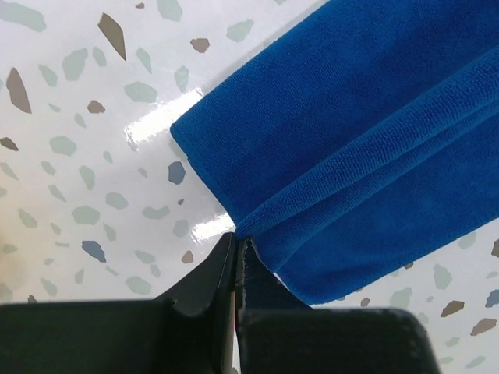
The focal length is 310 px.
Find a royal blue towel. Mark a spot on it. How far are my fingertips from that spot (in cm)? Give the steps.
Where the fingertips would meet: at (237, 239), depth ≈ 14.8 cm
Royal blue towel: at (380, 164), depth ≈ 15.1 cm
Ahead = object depth - fingertip depth = 15.1 - 14.8 = 0.3 cm
Right of the fingertips ≈ 7.1 cm
Down from the fingertips ≈ -3.7 cm
Total distance = sqrt(ahead^2 + right^2 + down^2) = sqrt(0.3^2 + 7.1^2 + (-3.7)^2) = 8.0 cm
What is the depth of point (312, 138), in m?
0.187
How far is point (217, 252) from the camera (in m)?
0.115
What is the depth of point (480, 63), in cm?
15.0
